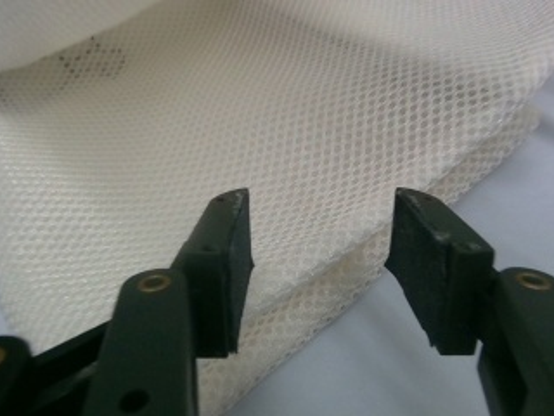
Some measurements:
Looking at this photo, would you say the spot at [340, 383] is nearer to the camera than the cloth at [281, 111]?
Yes.
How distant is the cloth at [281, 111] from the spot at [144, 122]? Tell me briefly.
Straight line: 8 cm.
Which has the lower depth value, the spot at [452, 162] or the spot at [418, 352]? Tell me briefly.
The spot at [418, 352] is closest.
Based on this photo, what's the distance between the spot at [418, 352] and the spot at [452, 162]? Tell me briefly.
It's about 8 cm.
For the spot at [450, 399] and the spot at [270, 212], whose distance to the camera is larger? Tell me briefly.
The spot at [270, 212] is further.
